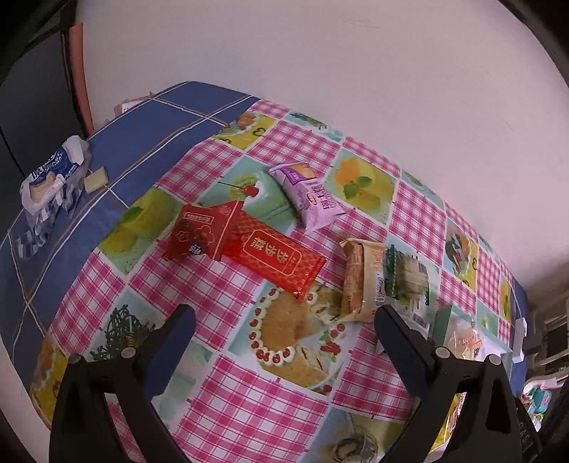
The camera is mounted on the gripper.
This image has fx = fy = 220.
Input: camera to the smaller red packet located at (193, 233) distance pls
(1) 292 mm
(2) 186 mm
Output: (2) 186 mm
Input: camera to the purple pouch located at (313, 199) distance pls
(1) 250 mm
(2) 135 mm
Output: (1) 250 mm
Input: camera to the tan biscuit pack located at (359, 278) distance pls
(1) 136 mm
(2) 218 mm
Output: (2) 218 mm
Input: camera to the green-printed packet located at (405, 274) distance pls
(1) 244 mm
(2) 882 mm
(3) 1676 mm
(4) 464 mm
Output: (1) 244 mm
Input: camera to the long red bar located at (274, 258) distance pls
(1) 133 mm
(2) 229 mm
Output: (2) 229 mm
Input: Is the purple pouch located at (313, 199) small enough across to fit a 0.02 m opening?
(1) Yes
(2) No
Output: (2) No
